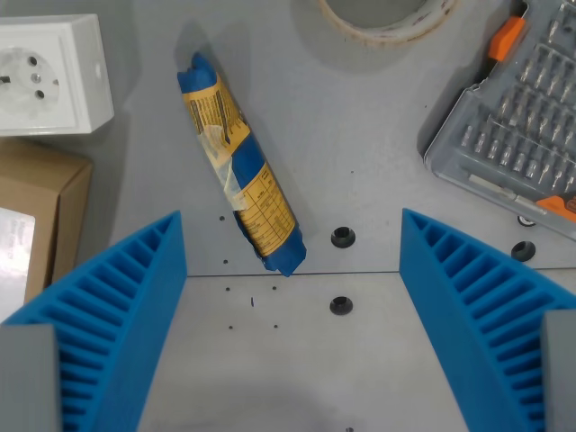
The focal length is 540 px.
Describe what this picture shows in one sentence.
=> A gripper with blue ribbed fingers is above a grey and white surface holding a crumpled blue and yellow wrapper, a brown box, a white power socket, a roll of tape and a clear case of metal bits.
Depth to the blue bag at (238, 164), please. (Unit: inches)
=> 13.5 inches
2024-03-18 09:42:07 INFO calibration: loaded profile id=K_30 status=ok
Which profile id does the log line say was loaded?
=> The loaded profile id is K_30.
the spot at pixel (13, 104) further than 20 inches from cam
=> no
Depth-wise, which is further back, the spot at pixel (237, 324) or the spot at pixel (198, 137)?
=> the spot at pixel (237, 324)
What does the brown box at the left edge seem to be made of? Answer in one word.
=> Cardboard
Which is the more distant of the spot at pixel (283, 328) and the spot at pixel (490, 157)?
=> the spot at pixel (283, 328)
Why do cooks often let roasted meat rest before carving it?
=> Resting helps the meat keep more of its juices when it is cut.
